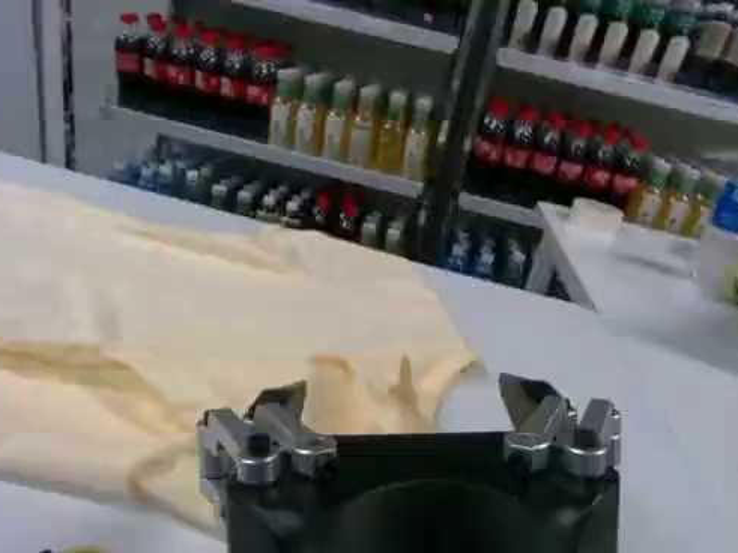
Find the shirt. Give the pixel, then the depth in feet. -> (131, 317), 1.2 feet
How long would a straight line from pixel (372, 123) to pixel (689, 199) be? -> 2.7 feet.
